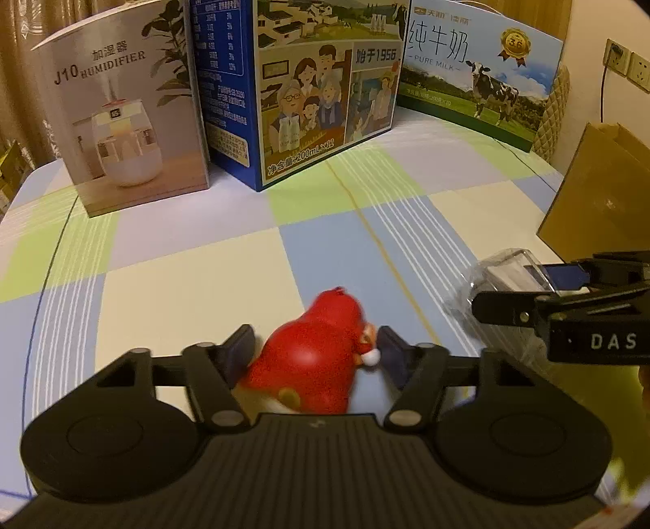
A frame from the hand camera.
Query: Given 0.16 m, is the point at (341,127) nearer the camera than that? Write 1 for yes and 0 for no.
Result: 0
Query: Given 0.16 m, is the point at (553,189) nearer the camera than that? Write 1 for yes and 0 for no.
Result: 0
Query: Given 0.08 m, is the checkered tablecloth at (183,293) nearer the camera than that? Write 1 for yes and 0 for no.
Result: 0
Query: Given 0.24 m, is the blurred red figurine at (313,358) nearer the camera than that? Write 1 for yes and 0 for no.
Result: 1
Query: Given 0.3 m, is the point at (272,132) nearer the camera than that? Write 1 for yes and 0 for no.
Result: 1
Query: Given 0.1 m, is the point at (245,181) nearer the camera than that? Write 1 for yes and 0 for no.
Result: 0
